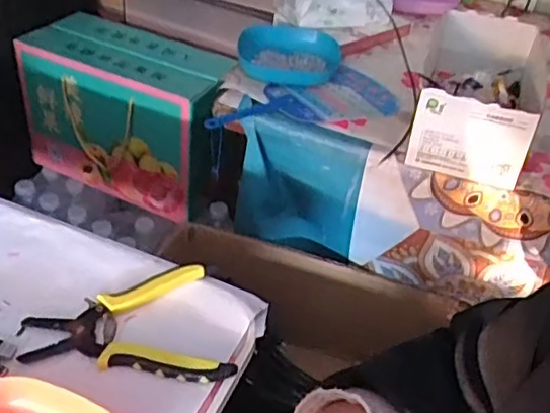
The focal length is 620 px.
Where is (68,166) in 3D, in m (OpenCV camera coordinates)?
(-0.355, -0.069, 1.074)

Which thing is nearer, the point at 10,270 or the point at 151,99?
the point at 10,270

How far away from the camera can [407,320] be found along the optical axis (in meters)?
0.84

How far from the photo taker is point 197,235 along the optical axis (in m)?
0.85

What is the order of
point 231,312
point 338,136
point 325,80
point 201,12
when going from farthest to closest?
point 201,12, point 325,80, point 338,136, point 231,312

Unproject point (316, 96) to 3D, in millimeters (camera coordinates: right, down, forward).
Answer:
(52, -137, 775)

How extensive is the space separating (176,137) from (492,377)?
2.266 feet

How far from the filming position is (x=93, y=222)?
1028 millimetres

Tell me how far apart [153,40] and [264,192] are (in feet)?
1.17

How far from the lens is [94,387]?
0.46 metres

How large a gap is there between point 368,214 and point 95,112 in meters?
0.47

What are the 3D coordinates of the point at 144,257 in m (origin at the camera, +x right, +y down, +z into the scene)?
(-0.119, 0.047, 0.571)

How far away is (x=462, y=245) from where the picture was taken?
73.9 cm

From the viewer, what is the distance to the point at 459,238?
733 mm

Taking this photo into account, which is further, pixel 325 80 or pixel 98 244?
pixel 325 80

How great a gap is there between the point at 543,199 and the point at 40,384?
523mm

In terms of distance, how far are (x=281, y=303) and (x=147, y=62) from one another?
42.6cm

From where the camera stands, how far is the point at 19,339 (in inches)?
19.28

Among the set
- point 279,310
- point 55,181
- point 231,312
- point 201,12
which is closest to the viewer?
point 231,312

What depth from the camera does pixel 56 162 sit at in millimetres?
1075

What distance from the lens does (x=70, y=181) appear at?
1094 mm

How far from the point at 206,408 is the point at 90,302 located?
13.7cm

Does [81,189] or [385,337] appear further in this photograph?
[81,189]
